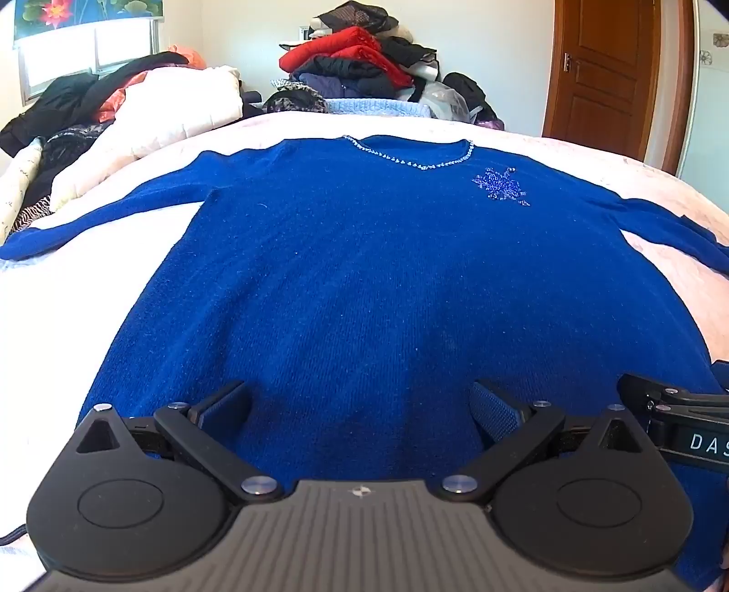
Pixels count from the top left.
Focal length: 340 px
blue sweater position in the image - (365, 282)
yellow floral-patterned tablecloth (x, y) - No yellow floral-patterned tablecloth in view
